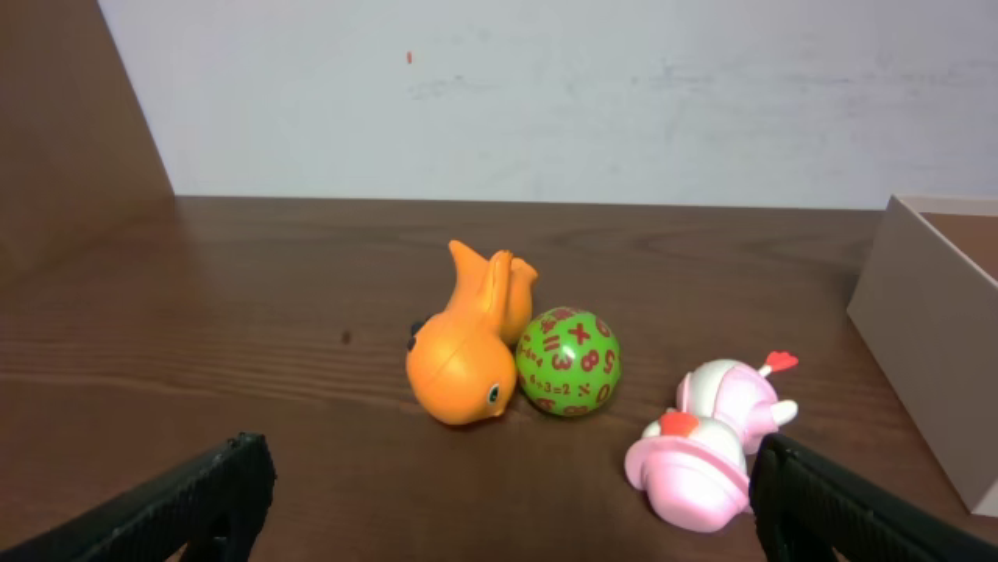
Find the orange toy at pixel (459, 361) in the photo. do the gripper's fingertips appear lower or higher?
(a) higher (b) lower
(b) lower
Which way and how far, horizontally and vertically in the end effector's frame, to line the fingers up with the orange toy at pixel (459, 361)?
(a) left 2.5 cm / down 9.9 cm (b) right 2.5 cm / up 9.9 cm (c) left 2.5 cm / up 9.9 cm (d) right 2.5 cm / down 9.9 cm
(a) left 2.5 cm / down 9.9 cm
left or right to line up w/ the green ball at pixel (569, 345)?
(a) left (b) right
(b) right
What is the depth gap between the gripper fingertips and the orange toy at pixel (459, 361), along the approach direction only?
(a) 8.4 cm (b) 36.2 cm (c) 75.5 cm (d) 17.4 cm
(d) 17.4 cm
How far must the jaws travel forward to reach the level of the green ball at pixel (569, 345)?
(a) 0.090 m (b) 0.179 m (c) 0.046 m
(b) 0.179 m
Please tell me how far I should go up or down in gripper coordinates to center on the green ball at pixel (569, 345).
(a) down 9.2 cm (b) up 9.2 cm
(a) down 9.2 cm
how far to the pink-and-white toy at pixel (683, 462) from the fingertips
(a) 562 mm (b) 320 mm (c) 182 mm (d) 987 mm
(c) 182 mm
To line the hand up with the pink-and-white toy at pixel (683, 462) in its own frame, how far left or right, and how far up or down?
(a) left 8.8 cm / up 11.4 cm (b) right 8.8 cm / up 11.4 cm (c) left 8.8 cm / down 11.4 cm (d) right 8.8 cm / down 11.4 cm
(d) right 8.8 cm / down 11.4 cm
